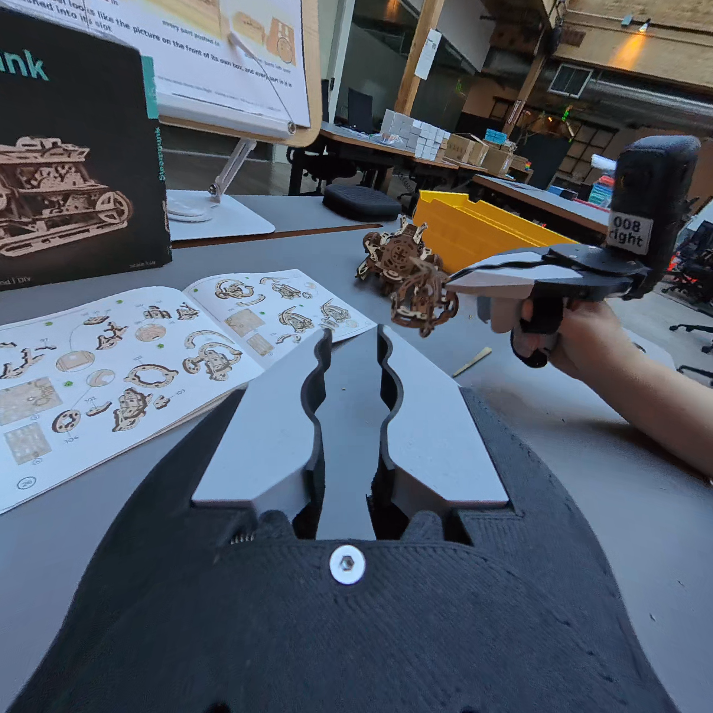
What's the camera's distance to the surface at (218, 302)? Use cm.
28.4
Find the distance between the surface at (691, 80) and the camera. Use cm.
484.4
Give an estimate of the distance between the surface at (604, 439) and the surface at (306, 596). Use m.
0.366
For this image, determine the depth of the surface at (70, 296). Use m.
0.249
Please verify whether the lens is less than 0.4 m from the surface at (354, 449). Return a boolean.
true
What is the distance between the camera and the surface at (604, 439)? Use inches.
11.9
